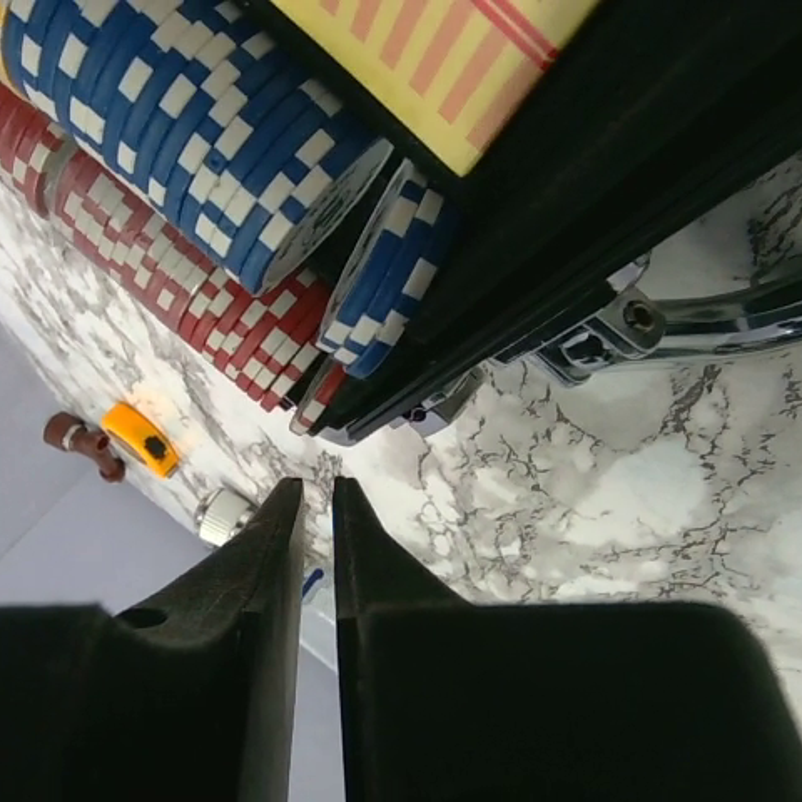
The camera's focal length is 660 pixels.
Still short of the red-rimmed chip at (311, 405) after the jaws advance 2 centimetres straight ahead?
no
